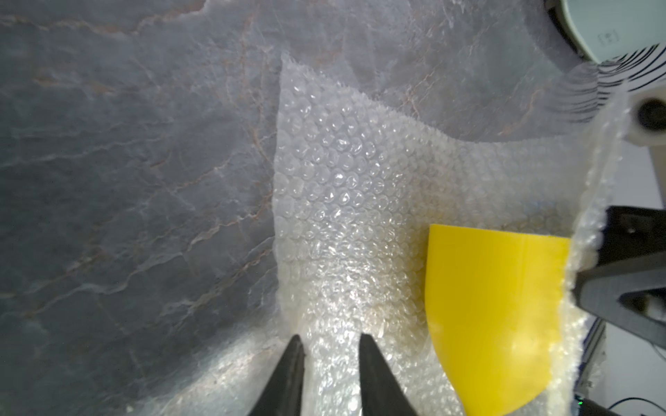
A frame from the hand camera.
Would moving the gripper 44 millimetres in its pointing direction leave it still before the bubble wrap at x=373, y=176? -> Yes.
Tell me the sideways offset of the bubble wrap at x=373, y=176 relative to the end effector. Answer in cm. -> Right by 3 centimetres.
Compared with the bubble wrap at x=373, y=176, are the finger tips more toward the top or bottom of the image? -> Bottom.
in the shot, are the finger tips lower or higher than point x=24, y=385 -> Higher.
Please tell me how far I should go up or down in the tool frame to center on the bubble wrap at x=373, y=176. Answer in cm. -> Up by 4 centimetres.
